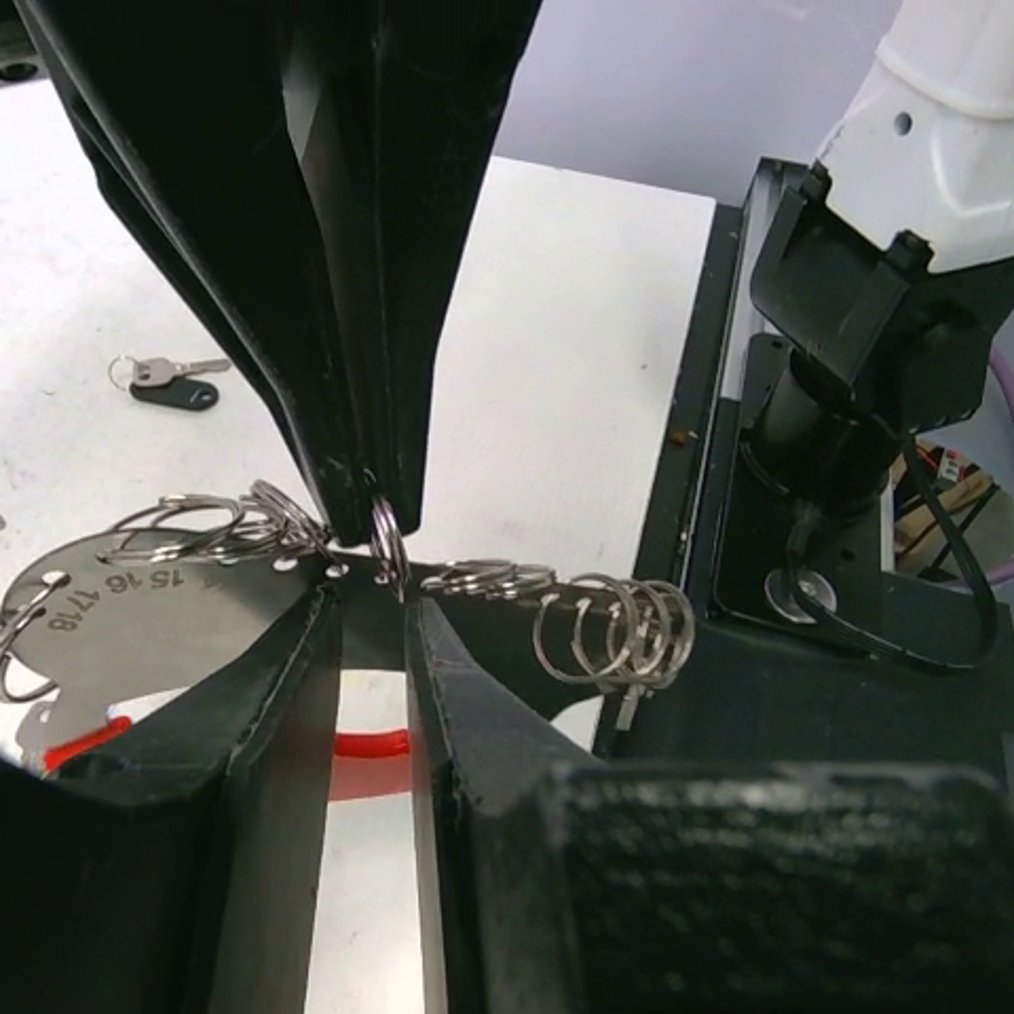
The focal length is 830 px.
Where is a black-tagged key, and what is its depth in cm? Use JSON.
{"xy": [193, 396], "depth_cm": 43.6}
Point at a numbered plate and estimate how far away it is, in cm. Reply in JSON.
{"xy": [132, 632], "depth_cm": 16.0}
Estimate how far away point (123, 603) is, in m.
0.155
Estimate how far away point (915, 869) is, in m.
0.031
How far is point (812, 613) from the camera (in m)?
0.341
